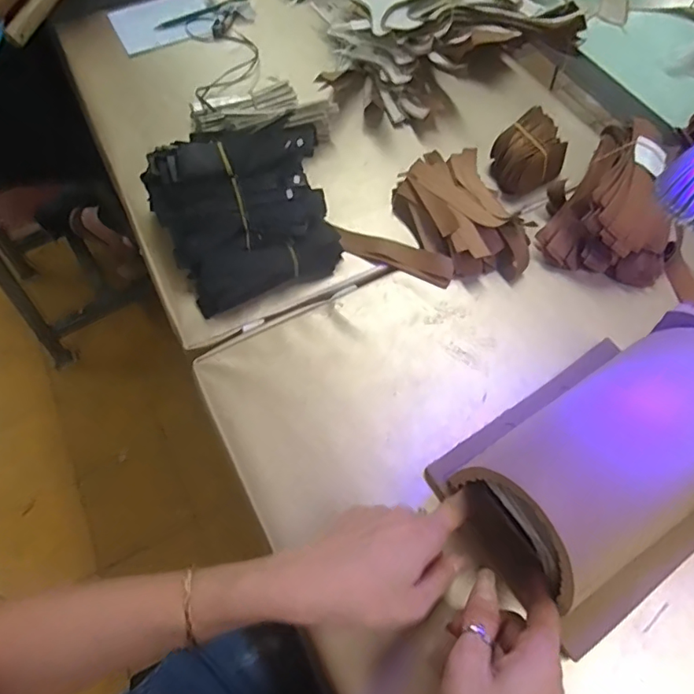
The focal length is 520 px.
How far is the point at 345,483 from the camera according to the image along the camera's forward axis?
41.0 centimetres

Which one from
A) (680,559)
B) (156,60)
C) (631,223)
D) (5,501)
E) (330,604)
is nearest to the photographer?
(330,604)

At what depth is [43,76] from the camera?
81.2 centimetres

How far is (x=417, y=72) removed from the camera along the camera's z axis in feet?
2.015

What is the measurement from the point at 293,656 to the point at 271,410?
21.0 centimetres

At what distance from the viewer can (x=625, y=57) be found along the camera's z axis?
649mm

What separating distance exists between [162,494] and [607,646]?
935mm

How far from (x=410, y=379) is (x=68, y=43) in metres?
0.617

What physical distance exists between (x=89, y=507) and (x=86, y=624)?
2.864 feet

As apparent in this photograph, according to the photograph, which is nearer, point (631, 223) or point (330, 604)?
point (330, 604)

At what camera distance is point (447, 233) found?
19.73 inches

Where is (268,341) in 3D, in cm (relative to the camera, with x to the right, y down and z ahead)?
(-7.2, -0.5, 47.9)

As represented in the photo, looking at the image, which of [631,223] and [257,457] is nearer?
[257,457]

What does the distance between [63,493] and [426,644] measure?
975mm

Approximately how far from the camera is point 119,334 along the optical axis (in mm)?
1205

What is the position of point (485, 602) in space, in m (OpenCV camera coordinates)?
(0.088, 0.162, 0.329)

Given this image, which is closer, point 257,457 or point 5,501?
point 257,457

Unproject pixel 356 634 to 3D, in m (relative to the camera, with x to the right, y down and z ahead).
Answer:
(0.006, 0.200, 0.363)

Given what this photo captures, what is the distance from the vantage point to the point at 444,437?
0.434 m

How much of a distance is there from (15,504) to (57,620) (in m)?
0.935

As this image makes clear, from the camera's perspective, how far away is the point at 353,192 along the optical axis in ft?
1.862

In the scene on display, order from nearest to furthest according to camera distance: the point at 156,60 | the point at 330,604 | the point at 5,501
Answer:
the point at 330,604 < the point at 156,60 < the point at 5,501

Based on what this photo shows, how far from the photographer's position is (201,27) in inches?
27.35
